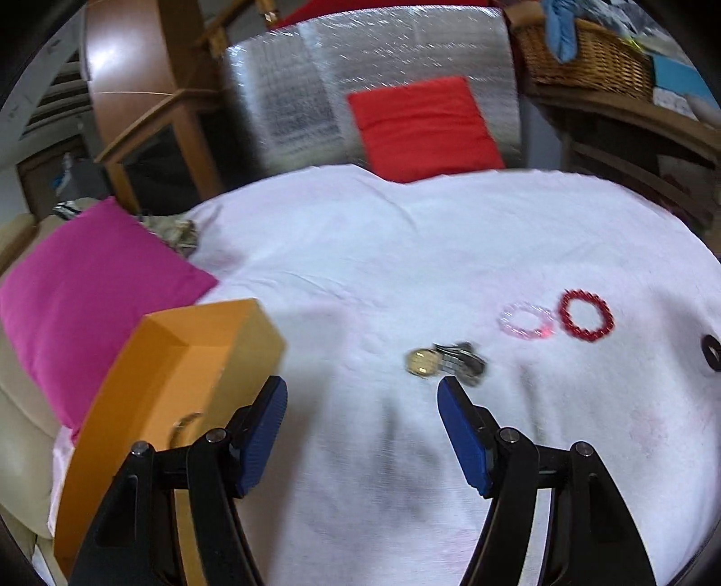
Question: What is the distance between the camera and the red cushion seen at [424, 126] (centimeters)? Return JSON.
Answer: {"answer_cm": 65.5}

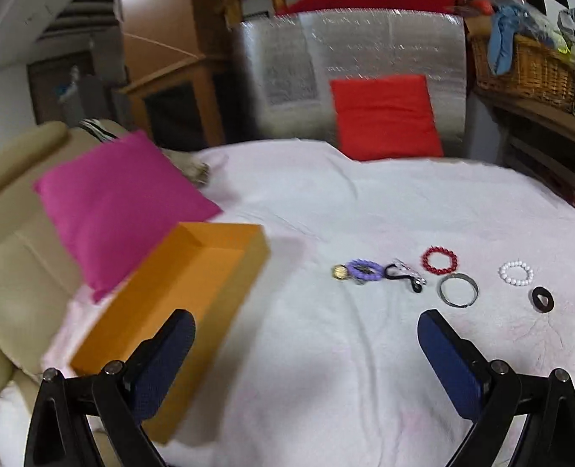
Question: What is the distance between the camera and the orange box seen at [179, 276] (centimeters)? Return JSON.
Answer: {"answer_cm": 46.4}

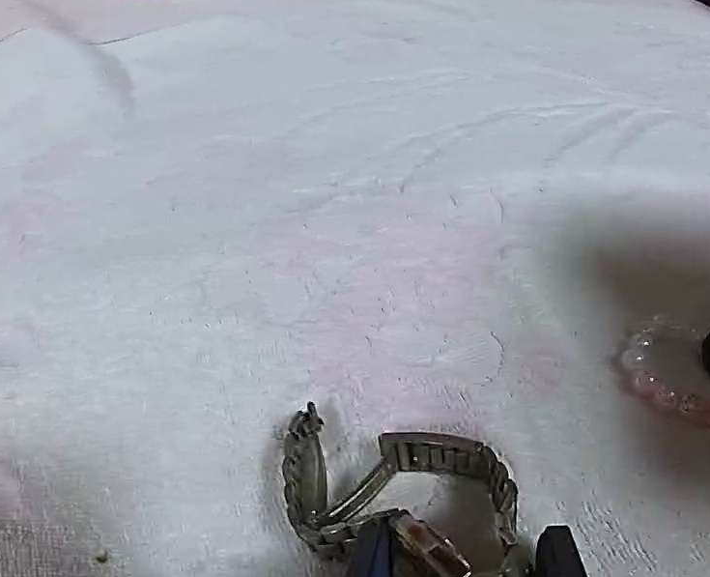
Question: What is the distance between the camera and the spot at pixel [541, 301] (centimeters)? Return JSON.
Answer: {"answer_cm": 17.8}

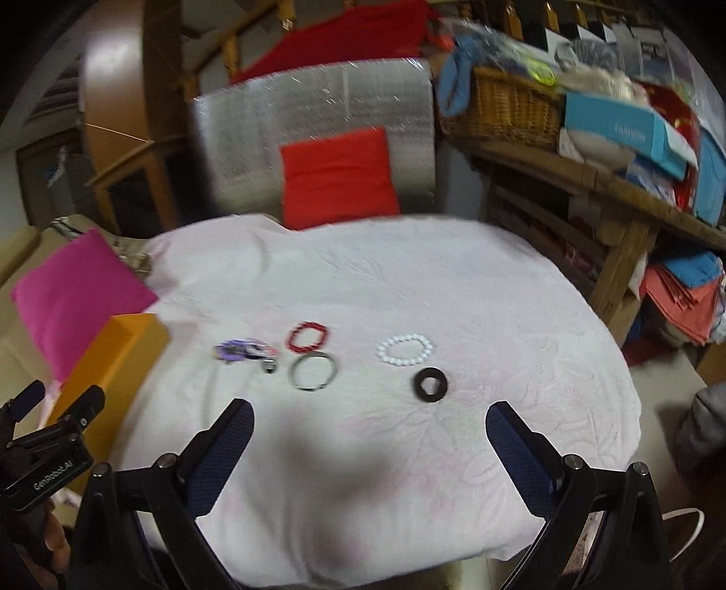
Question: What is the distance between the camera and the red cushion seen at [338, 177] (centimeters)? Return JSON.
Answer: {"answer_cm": 88.2}

